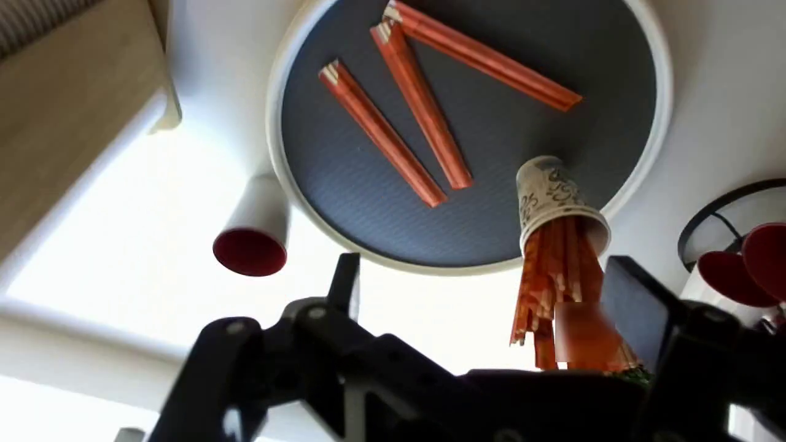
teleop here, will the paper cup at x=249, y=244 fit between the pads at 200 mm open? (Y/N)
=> Y
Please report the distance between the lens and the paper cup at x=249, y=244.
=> approx. 55.3 cm
